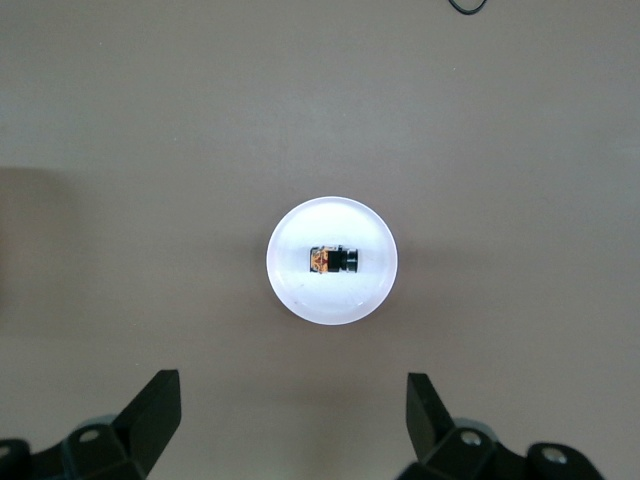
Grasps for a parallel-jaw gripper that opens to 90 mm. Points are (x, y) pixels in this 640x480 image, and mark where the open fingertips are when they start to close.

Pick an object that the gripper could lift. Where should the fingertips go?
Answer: [[333, 239], [333, 274]]

